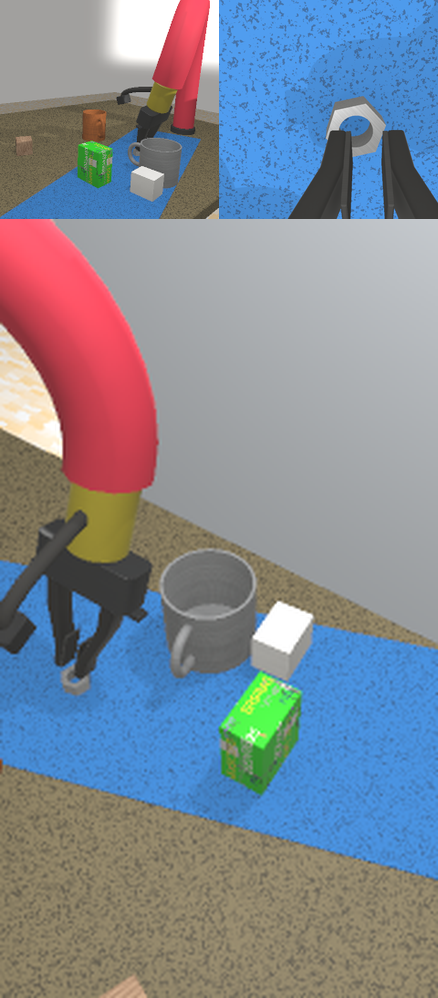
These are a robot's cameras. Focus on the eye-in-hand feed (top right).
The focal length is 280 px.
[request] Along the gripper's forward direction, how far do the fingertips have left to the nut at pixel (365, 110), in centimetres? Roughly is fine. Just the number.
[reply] 1
